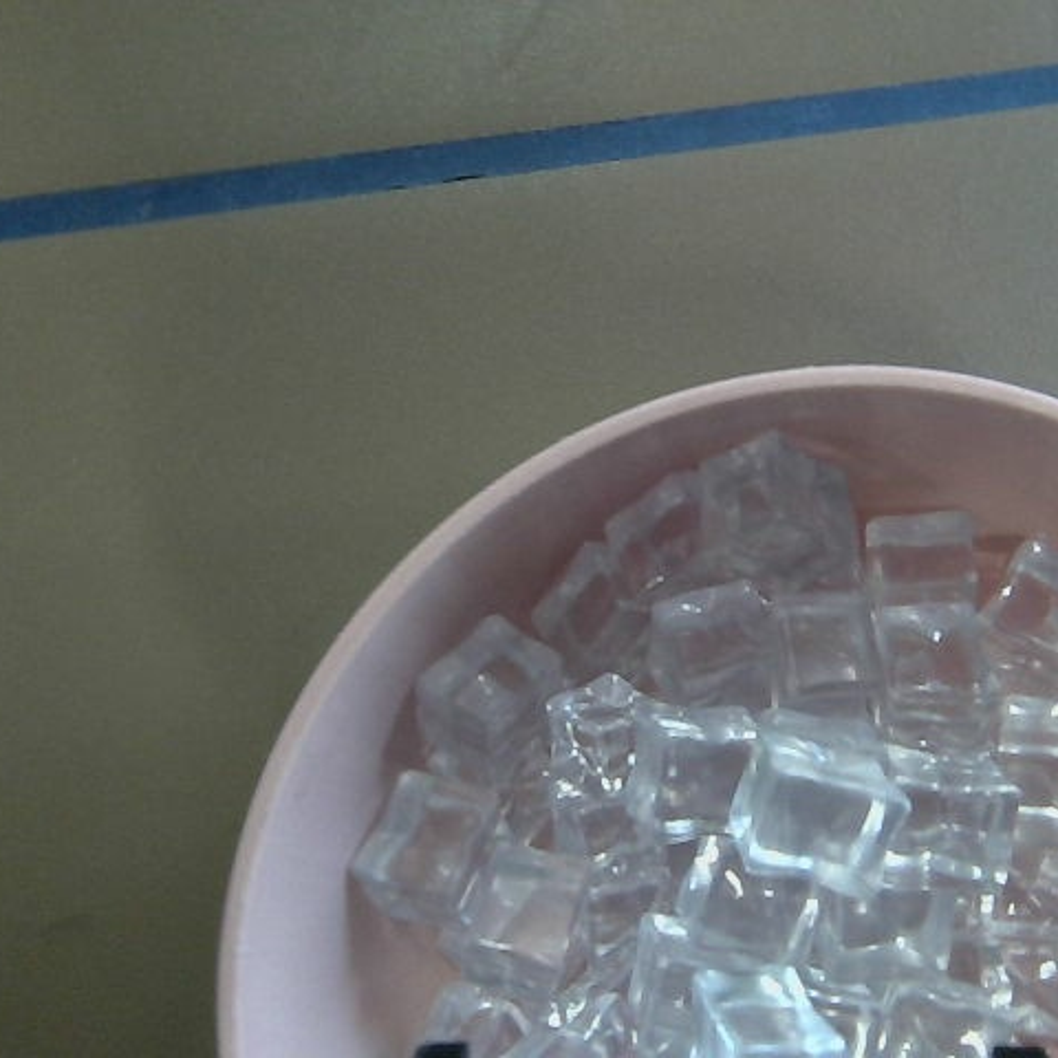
Input: Does the width of the ice seen at (x=419, y=860) exceed 1.1 centimetres?
Output: yes
